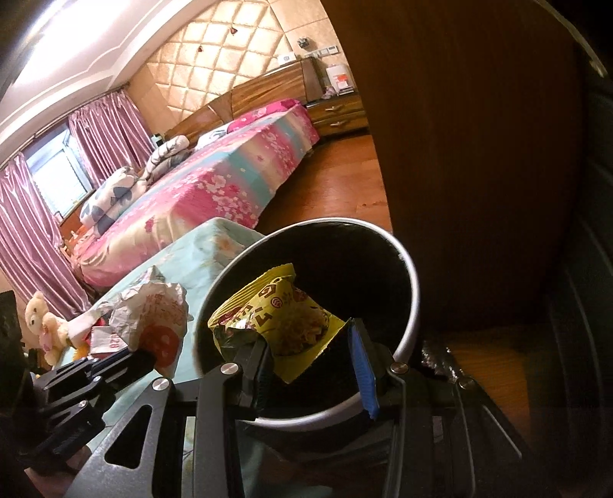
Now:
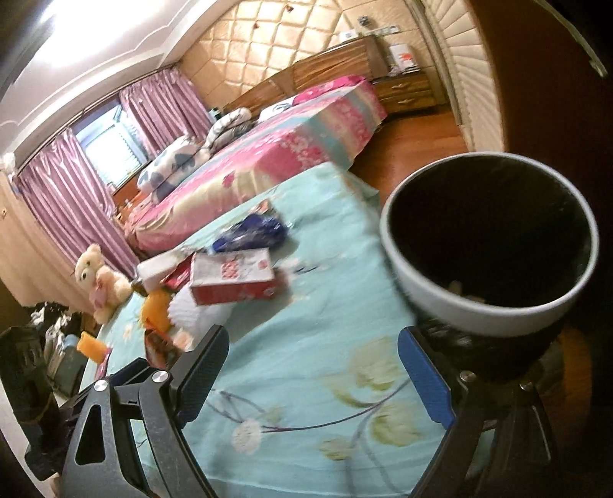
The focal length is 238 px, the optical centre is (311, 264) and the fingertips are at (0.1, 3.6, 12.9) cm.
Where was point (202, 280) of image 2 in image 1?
[97, 349]
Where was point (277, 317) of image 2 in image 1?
[147, 376]
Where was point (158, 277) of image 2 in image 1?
[80, 335]
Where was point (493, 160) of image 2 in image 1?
[333, 226]
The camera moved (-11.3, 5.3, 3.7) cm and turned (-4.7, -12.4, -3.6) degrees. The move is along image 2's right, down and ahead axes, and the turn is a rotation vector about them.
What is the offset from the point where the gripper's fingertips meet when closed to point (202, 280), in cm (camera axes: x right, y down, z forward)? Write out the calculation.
Same point in image 1: (97, 349)
Lens distortion: too large to triangulate
Estimated depth ≈ 20.2 cm
Right of the camera ≈ -10.0 cm
Down from the camera ≈ 1.5 cm
Offset = (right, down, depth) - fingertips = (-10.0, 1.5, 20.2) - (0.1, 3.6, 12.9) = (-10.1, -2.1, 7.3) cm
Between the fingers? no
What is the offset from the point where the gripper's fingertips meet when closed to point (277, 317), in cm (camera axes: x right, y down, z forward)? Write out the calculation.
Same point in image 1: (147, 376)
Lens distortion: too large to triangulate
Estimated depth ≈ 20.2 cm
Right of the camera ≈ -3.0 cm
Down from the camera ≈ 4.6 cm
Offset = (right, down, depth) - fingertips = (-3.0, 4.6, 20.2) - (0.1, 3.6, 12.9) = (-3.1, 1.0, 7.3) cm
Between the fingers? no
